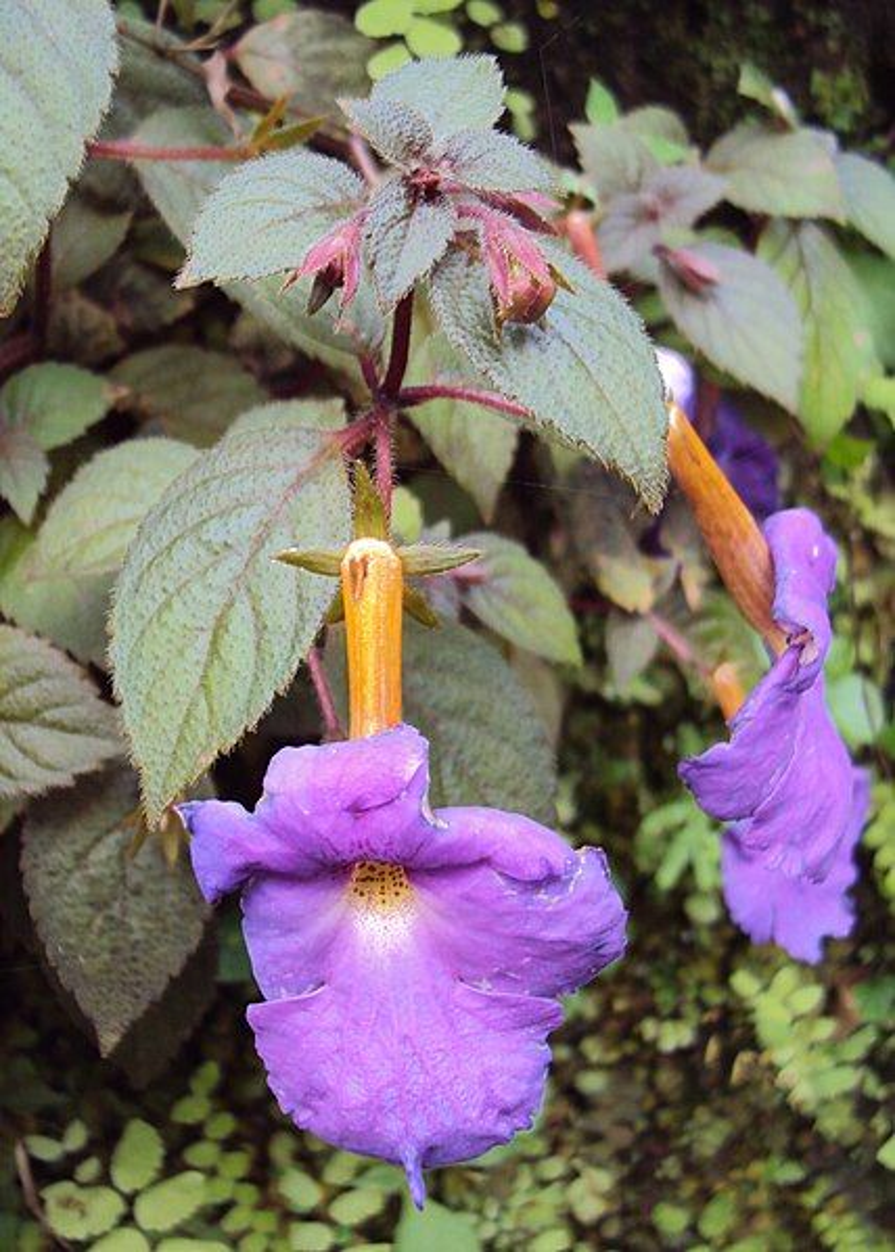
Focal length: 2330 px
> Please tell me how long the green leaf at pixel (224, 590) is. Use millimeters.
approximately 48 mm
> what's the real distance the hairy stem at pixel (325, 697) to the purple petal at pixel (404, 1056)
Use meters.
approximately 0.059 m
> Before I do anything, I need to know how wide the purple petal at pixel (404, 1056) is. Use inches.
approximately 1.2 in
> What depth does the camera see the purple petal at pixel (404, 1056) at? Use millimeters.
approximately 240 mm
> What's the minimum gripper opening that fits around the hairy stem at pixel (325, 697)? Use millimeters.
approximately 2 mm
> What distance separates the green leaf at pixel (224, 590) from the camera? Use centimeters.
approximately 25.6 cm
